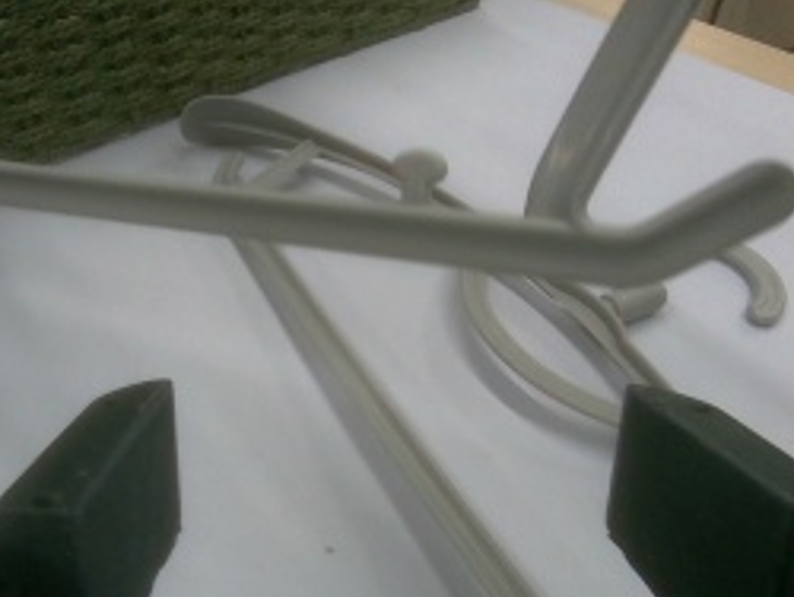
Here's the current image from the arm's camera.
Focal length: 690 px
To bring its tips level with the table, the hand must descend 10.6 centimetres.
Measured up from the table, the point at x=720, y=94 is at 0.0 centimetres.
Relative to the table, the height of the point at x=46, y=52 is 5.3 centimetres.
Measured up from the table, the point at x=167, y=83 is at 2.0 centimetres.
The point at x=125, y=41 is 4.6 centimetres above the table.
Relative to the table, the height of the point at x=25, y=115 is 3.0 centimetres.
